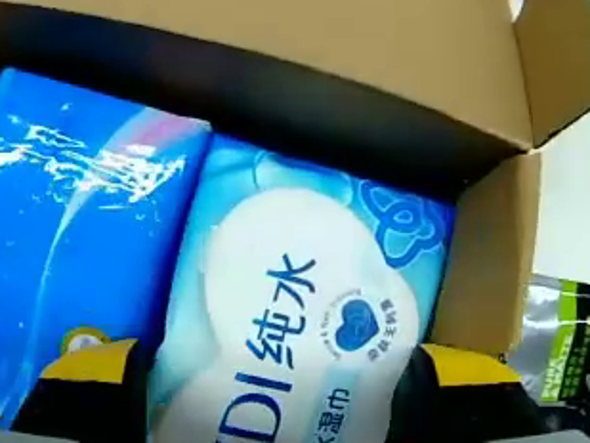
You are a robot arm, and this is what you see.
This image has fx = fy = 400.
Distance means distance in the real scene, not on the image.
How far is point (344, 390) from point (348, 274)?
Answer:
My estimate is 3.7 cm.
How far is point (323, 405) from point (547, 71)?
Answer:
My estimate is 13.2 cm.
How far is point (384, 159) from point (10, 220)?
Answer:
My estimate is 13.3 cm.
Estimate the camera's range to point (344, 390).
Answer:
Approximately 11.7 cm.
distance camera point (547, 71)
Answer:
Close to 11.3 cm.
